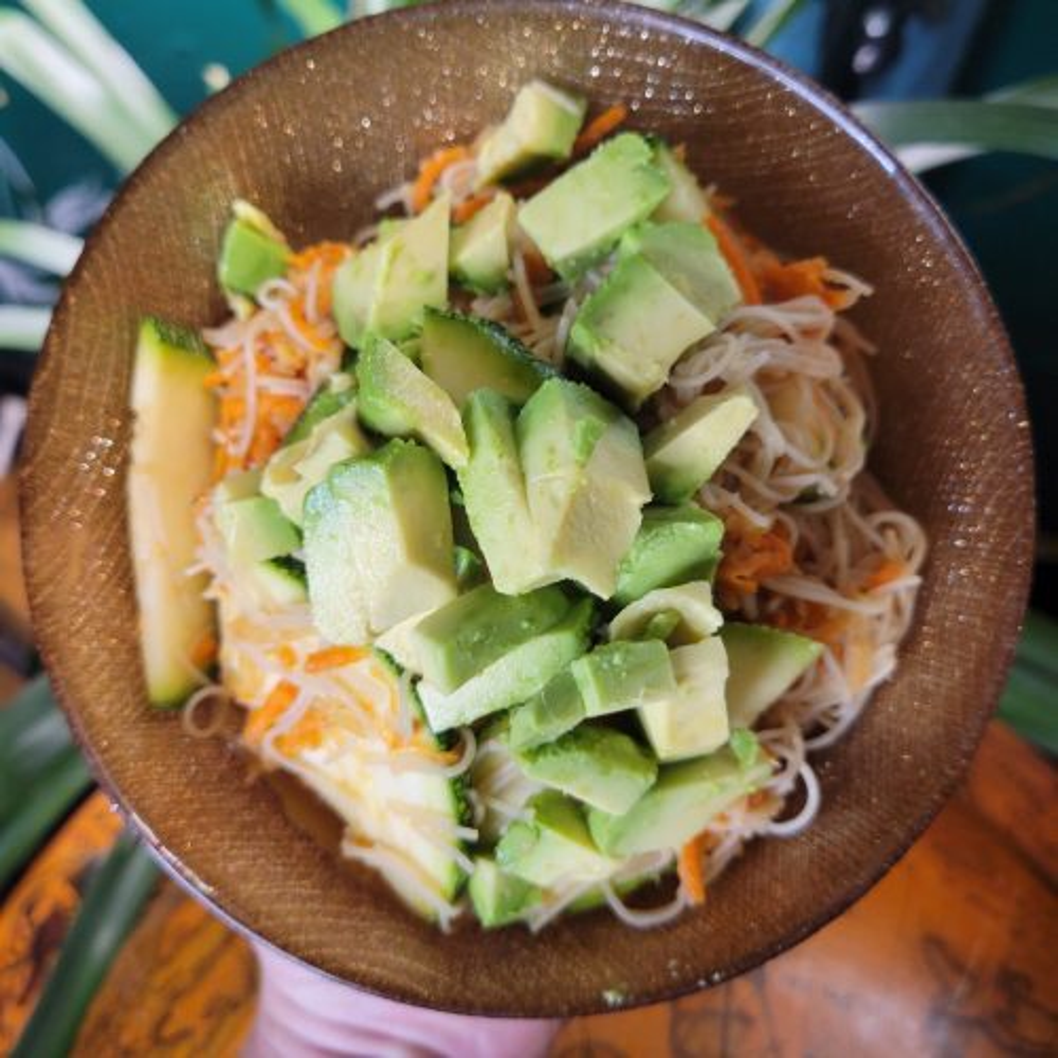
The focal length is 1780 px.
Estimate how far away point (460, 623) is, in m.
0.330
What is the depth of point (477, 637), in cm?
32.8
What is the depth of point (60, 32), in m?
0.448
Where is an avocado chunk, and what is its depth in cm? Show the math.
Pixel: (580, 483)
Endpoints: (566, 379), (602, 597)
Apparent span = √((602 - 566)² + (597 - 379)²) = 221 px
True span ≈ 4.0 cm
Depth = focal length × true span / apparent span = 1780 × 4.0 / 221 = 32.2 cm
